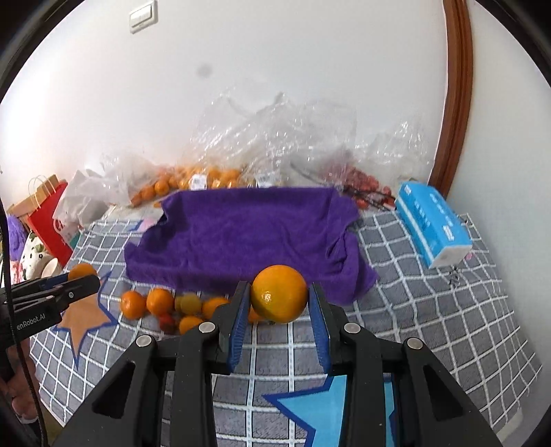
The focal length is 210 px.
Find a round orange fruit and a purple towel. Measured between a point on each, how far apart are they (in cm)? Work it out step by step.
Round orange fruit: pixel (278, 289), depth ~ 10.6 cm
Purple towel: pixel (213, 239), depth ~ 34.6 cm
Gap in the image plane ~ 11.2 cm
Depth gap = 34.6 - 10.6 = 24.0 cm
Total distance = sqrt(gap in the image plane**2 + depth gap**2) = sqrt(11.2**2 + 24.0**2) = 26.5 cm
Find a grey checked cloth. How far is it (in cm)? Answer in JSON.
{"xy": [406, 309], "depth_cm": 22.4}
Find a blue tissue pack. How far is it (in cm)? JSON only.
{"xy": [439, 236], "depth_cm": 24.6}
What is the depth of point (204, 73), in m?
0.368
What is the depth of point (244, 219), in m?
0.380
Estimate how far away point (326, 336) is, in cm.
7.0
